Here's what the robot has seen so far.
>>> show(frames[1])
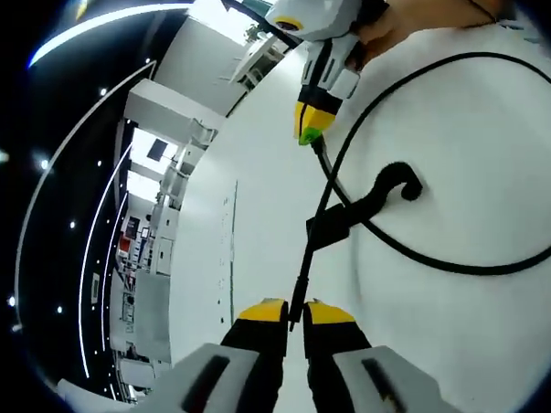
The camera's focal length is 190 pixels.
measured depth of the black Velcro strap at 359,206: 14.4 centimetres
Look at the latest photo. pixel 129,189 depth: 559.2 centimetres
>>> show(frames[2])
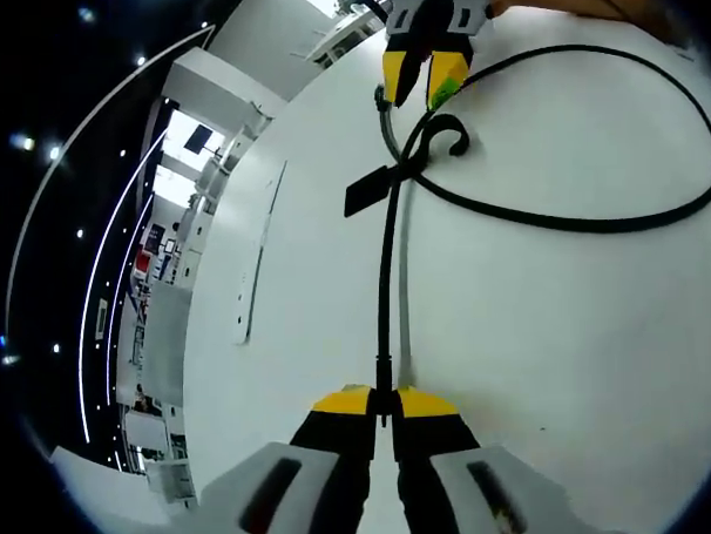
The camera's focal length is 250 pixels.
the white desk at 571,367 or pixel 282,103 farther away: pixel 282,103
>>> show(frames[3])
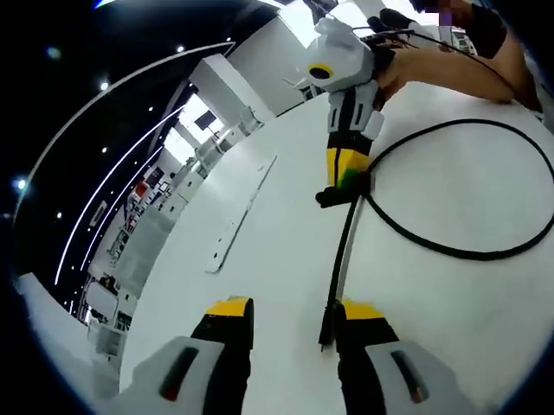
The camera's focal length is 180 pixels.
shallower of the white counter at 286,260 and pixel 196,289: the white counter at 286,260
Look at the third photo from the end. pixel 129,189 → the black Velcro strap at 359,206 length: 777.1 centimetres
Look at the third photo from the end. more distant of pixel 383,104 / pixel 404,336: pixel 383,104
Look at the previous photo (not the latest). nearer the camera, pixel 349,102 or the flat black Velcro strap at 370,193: the flat black Velcro strap at 370,193
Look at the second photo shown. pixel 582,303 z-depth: 6.8 centimetres
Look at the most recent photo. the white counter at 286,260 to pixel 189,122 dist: 735.7 centimetres
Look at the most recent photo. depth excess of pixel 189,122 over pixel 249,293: 524.4 centimetres
